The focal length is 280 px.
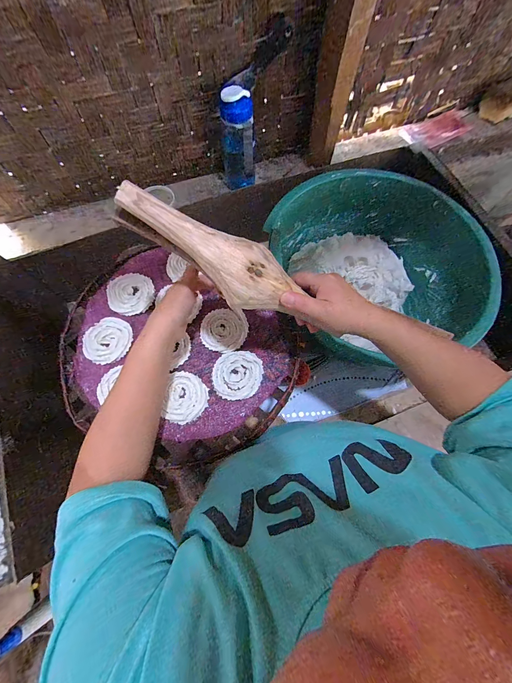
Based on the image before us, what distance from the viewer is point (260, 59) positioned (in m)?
0.535

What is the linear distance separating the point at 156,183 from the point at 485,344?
88.5cm

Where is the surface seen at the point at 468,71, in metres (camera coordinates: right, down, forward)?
(0.543, -0.687, 0.710)

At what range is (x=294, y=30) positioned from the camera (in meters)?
0.506

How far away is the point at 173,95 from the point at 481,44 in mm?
725

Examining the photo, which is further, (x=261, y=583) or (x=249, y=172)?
(x=249, y=172)

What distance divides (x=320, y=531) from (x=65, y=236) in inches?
31.57

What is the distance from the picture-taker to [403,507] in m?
0.226

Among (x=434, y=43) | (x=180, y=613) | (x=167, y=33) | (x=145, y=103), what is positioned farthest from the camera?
(x=434, y=43)

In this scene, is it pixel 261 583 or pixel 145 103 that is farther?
pixel 145 103

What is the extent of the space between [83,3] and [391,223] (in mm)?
672

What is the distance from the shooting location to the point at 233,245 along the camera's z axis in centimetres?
28.8

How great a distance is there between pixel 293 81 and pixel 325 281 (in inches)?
21.23

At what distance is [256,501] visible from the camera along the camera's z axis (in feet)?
0.918

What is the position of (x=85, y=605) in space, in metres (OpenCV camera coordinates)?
(-0.124, 0.192, 0.203)

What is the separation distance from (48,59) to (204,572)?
71.9cm

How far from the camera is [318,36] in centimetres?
51.5

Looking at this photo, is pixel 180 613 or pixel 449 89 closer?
pixel 180 613

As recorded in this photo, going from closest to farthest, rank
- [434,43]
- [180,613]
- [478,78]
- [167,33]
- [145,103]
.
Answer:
[180,613], [167,33], [145,103], [434,43], [478,78]

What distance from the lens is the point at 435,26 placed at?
59.1 centimetres

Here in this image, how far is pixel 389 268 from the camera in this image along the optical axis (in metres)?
0.661

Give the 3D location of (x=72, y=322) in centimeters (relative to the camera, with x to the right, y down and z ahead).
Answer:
(-30.6, -3.1, 46.4)

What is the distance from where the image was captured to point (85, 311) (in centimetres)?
47.1
